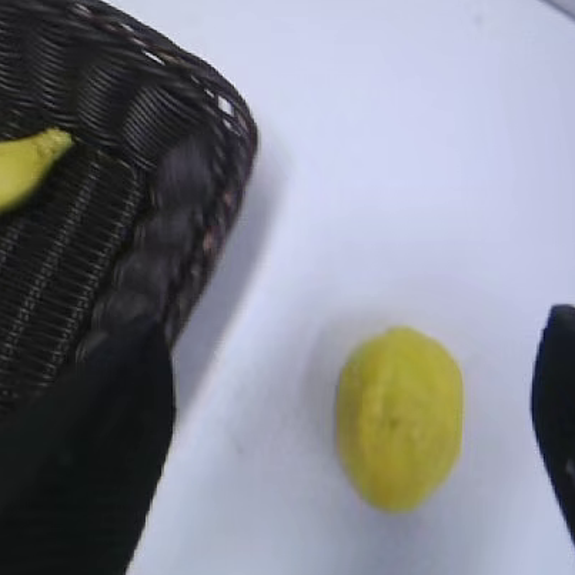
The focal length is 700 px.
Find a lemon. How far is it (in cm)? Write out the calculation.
Pixel: (401, 387)
Opposite edges: (399, 328), (399, 511)
Size in the image = 511 − 328 = 183 px
True size ≈ 8.1 cm
Distance from the camera = focal length × true size / size in the image = 700 × 8.1 / 183 = 31.0 cm
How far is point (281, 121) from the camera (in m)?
0.352
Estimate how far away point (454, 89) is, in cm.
36.5
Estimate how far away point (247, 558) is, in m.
0.340
